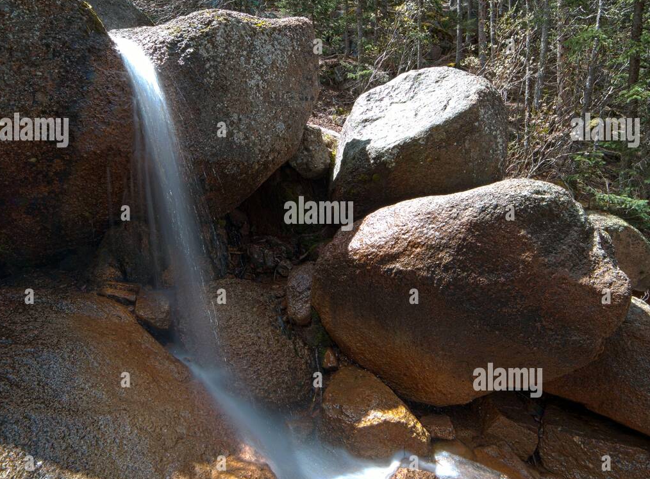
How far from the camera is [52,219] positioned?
4982mm

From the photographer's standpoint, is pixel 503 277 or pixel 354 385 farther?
pixel 354 385

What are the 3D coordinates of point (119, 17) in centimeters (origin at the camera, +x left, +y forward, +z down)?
(351, 743, -378)

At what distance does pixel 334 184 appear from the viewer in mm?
6284

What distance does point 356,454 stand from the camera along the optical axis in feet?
14.8

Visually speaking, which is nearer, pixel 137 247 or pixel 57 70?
pixel 57 70

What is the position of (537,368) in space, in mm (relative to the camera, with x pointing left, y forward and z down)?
(-2176, 4498, 1323)

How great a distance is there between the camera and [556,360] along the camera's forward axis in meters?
4.39

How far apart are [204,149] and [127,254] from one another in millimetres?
1660

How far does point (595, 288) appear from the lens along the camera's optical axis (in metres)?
4.16

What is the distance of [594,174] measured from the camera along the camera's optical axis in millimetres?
9463

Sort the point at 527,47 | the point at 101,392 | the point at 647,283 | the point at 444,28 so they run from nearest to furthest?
the point at 101,392 < the point at 647,283 < the point at 527,47 < the point at 444,28

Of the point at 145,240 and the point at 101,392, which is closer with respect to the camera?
the point at 101,392

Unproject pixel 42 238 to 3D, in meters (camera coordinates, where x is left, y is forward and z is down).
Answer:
(3.29, 5.04, -0.01)

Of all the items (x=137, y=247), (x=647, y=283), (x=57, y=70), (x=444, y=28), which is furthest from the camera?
(x=444, y=28)

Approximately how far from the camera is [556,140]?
364 inches

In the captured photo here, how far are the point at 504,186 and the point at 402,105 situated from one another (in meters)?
2.42

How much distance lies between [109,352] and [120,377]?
1.06 feet

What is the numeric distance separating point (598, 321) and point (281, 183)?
452 cm

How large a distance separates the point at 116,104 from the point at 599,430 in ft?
21.1

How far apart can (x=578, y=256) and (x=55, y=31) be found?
5.67 meters

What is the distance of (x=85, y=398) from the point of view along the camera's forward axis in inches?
143

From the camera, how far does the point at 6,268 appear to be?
510cm
